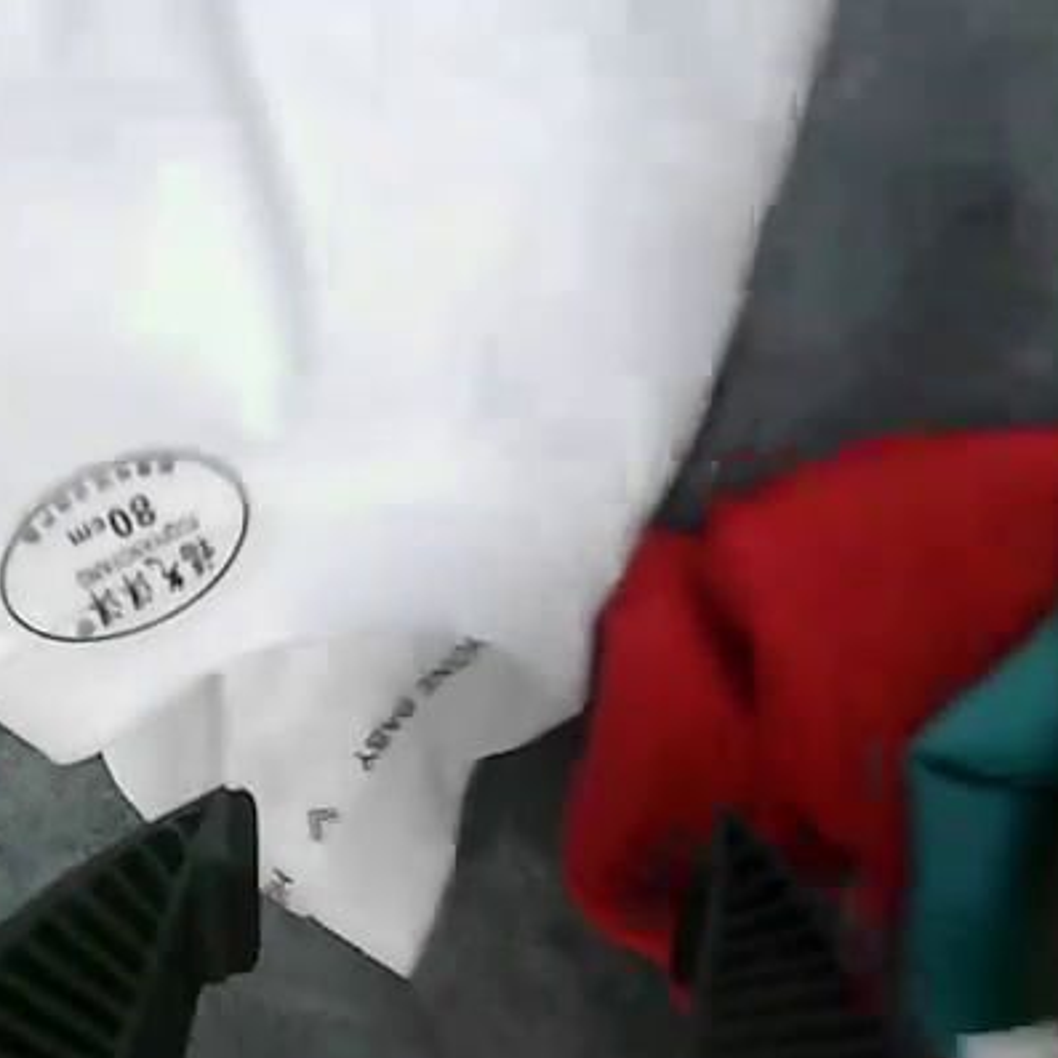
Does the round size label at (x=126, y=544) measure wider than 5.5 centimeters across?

No.

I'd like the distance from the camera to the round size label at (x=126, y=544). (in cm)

17.9 centimeters.

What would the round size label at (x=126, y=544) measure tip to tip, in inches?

1.5 inches.

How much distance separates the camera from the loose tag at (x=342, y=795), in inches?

7.2 inches.

